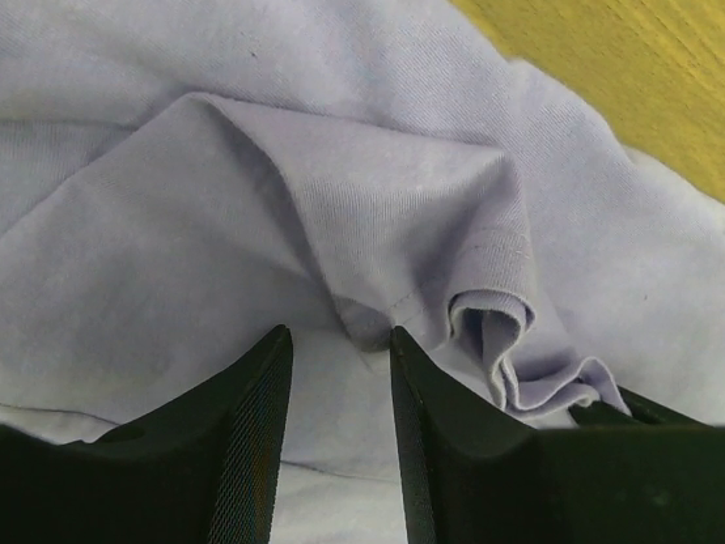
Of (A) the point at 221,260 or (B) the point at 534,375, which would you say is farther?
(B) the point at 534,375

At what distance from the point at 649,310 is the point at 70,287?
20.2cm

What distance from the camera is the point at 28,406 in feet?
0.431

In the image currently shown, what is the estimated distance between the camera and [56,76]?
112 millimetres

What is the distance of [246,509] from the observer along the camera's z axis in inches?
3.46

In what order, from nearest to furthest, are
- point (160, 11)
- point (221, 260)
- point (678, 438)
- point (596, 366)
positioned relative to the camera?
1. point (678, 438)
2. point (160, 11)
3. point (221, 260)
4. point (596, 366)

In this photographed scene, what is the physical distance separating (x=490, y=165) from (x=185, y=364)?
0.103m

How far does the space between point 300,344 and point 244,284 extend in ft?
0.084

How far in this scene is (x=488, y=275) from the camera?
136 mm

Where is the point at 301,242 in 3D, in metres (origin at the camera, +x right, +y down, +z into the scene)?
(-0.016, -0.008, 0.138)

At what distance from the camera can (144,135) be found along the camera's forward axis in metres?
0.117

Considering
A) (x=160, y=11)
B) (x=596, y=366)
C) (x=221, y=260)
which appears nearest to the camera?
(x=160, y=11)

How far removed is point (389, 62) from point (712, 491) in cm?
12.4

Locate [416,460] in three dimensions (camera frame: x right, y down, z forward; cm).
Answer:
(0.8, 2.7, 7.4)

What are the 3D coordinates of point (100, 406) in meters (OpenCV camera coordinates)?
(-0.072, 0.037, 0.139)

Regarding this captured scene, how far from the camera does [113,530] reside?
0.161 ft

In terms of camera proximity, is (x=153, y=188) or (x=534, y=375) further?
(x=534, y=375)

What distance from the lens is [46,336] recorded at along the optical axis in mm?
128

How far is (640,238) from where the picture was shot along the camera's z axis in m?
0.185

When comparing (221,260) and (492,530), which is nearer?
(492,530)

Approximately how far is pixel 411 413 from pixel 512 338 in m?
0.066

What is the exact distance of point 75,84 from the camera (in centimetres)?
11.4

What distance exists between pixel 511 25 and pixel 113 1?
4.18 inches
